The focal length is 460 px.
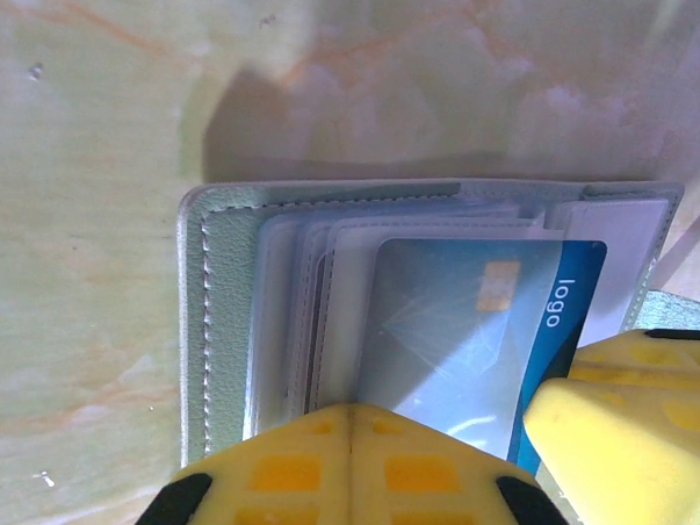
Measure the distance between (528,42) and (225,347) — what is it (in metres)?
0.09

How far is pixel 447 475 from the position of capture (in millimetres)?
66

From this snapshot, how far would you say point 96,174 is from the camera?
62 mm

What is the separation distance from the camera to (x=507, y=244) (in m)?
0.09

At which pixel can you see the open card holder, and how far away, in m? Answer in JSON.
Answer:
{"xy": [221, 328], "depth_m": 0.078}

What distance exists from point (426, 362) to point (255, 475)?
4.4 centimetres

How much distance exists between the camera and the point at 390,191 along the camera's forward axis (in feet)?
0.29

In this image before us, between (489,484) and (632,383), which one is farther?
(632,383)

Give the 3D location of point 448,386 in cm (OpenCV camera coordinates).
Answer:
(2.2, 2.7, 10.1)

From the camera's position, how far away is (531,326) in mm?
101

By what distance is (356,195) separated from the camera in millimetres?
85

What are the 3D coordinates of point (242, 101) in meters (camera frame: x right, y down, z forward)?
(-0.016, -0.025, 0.069)

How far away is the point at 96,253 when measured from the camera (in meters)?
0.07

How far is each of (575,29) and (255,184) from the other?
0.08 meters

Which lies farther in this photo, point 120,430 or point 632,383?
point 632,383

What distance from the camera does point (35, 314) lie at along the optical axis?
6.5 cm

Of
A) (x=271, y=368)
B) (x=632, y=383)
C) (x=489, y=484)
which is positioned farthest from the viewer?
(x=632, y=383)
